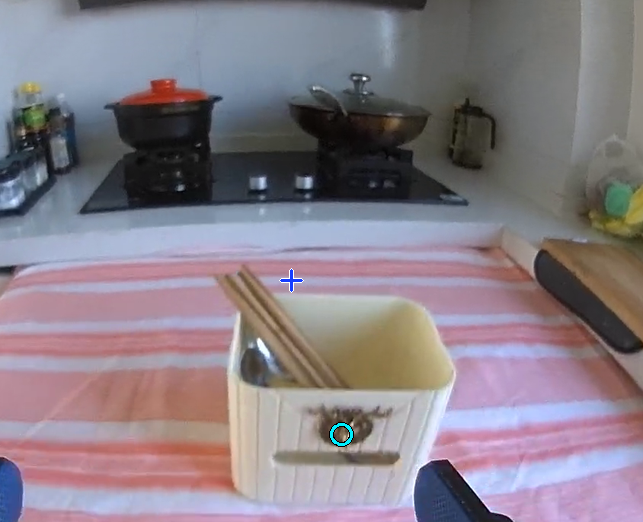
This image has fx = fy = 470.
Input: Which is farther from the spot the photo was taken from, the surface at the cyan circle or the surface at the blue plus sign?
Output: The surface at the blue plus sign.
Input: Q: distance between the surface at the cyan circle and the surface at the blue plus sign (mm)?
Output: 396 mm.
